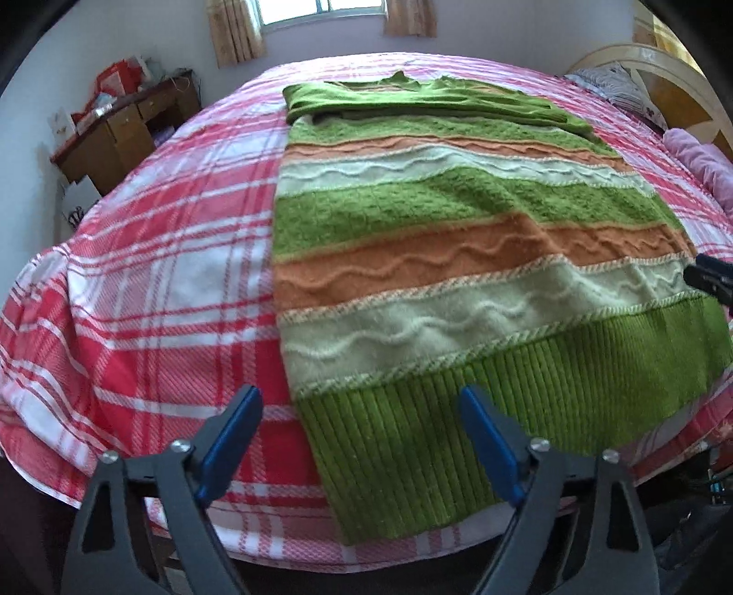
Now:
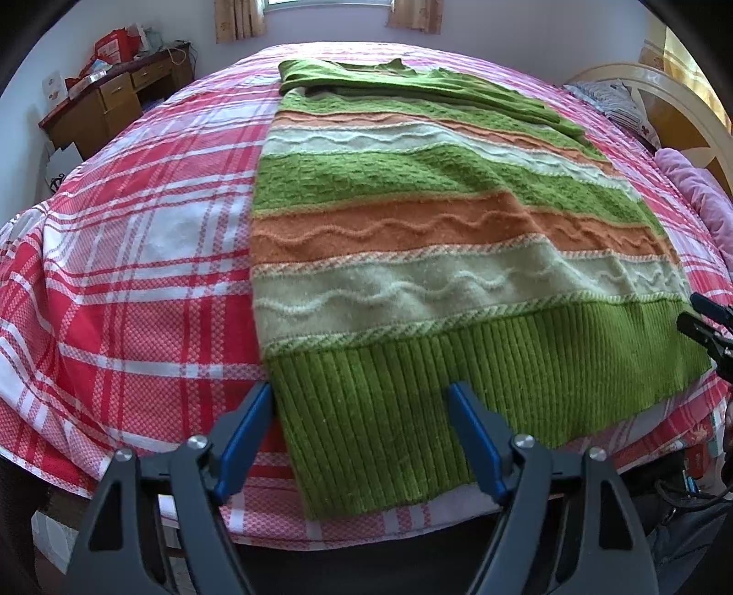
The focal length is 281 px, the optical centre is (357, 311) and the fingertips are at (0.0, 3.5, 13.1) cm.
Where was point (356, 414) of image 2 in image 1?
[385, 448]
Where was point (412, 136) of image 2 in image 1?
[423, 160]
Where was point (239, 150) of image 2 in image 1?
[253, 189]
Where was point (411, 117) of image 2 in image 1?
[420, 139]
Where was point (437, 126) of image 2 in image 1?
[447, 146]
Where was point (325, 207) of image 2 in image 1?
[344, 247]
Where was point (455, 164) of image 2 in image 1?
[469, 187]
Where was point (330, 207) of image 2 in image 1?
[349, 247]
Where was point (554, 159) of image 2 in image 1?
[566, 165]
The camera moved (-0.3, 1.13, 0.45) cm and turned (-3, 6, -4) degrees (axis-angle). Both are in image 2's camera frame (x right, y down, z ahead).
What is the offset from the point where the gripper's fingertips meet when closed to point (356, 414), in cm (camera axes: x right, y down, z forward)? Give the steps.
In image 1: (385, 448)
Lens distortion: too large to triangulate
Depth: about 10.5 cm
Right of the camera: about 0.0 cm
Down from the camera: about 4.0 cm
Offset = (right, down, depth) - fingertips = (0.0, 4.0, 10.5) - (0.0, 3.5, 13.1) = (0.0, 0.5, -2.6) cm
Would the fingertips close on that exact spot? maybe
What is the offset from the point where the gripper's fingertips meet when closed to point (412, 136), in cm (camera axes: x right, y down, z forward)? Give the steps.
In image 1: (423, 160)
Lens distortion: too large to triangulate
Depth: about 16.8 cm
Right of the camera: about 3.9 cm
Down from the camera: about -12.5 cm
Offset = (right, down, depth) - fingertips = (3.9, -12.5, 16.8) - (0.0, 3.5, 13.1) = (3.9, -16.0, 3.7) cm
Would the fingertips close on that exact spot? no
